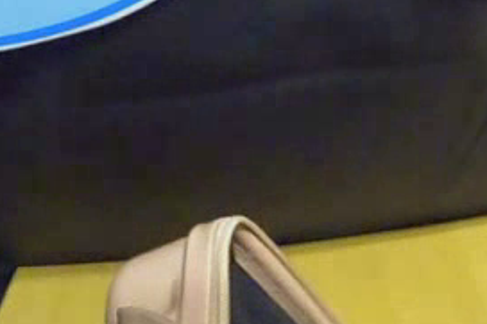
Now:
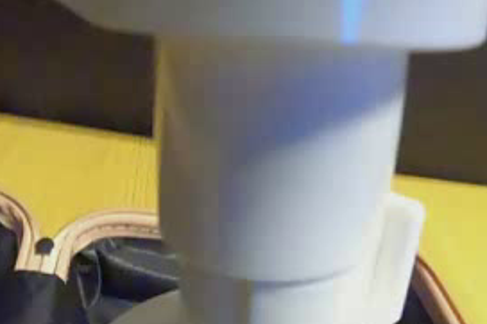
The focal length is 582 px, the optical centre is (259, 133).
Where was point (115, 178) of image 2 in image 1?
[411, 283]
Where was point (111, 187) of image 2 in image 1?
[413, 294]
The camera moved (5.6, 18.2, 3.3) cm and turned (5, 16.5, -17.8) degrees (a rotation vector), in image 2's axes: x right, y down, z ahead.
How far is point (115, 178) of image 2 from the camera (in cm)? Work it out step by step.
In image 1: (411, 283)
Lens distortion: too large to triangulate
Estimated depth: about 49.8 cm
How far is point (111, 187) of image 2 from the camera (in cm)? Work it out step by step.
In image 1: (413, 294)
Lens distortion: too large to triangulate
Estimated depth: about 48.5 cm
